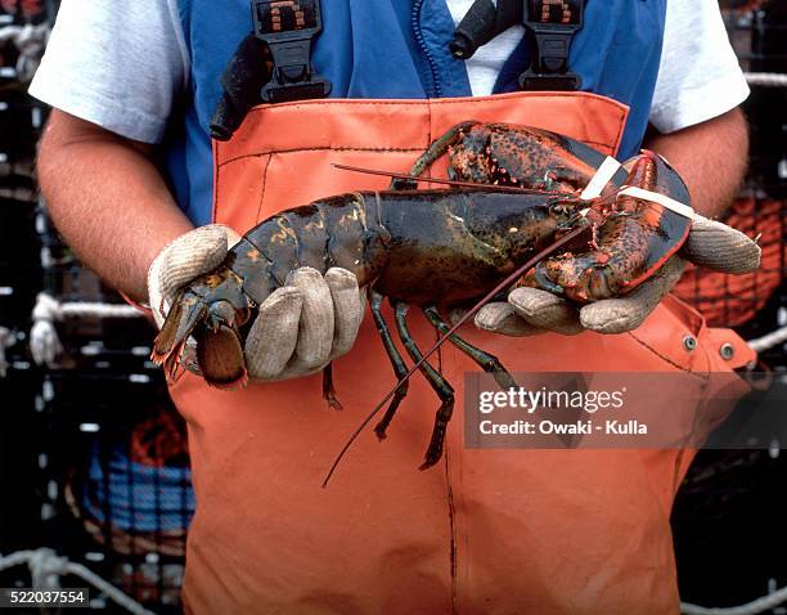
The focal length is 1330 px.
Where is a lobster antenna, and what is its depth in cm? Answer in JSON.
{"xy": [449, 333], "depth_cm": 103.6}
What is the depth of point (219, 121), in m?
1.068
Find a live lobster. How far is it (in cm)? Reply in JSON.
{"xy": [439, 250], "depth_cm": 105.3}
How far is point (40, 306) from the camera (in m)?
1.548
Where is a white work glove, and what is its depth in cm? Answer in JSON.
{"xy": [630, 305], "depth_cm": 98.1}
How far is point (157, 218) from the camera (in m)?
1.126
